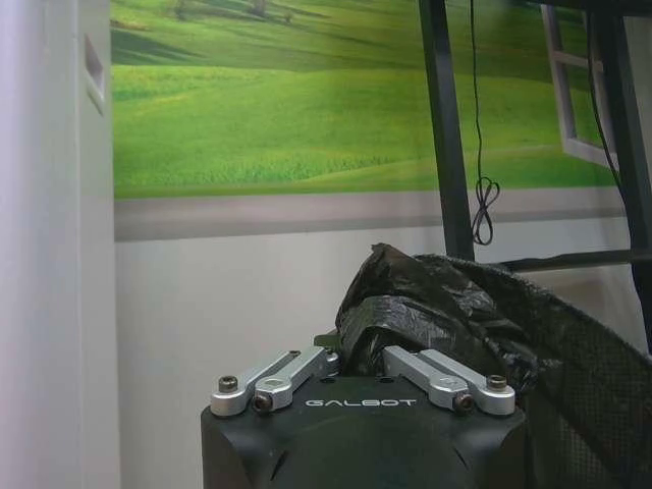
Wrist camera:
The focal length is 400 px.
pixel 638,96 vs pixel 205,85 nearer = pixel 205,85
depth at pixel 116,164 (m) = 0.790
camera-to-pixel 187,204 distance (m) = 0.815
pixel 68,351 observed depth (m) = 0.359
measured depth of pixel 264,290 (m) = 0.831
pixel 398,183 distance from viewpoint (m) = 0.931
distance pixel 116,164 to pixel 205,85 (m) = 0.248
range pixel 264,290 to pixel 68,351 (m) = 0.483
